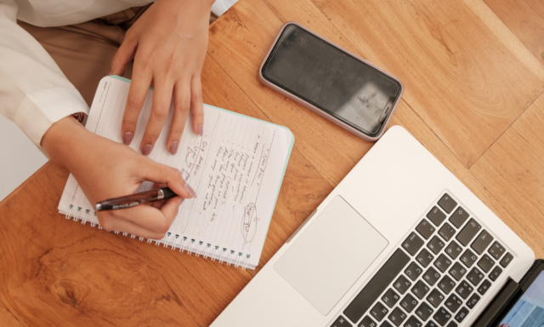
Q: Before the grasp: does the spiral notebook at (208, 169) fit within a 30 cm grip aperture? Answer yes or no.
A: yes
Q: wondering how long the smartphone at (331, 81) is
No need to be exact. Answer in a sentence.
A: In real life, the smartphone at (331, 81) is about 15 cm long.
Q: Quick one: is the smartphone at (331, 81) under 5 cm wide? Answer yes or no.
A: no
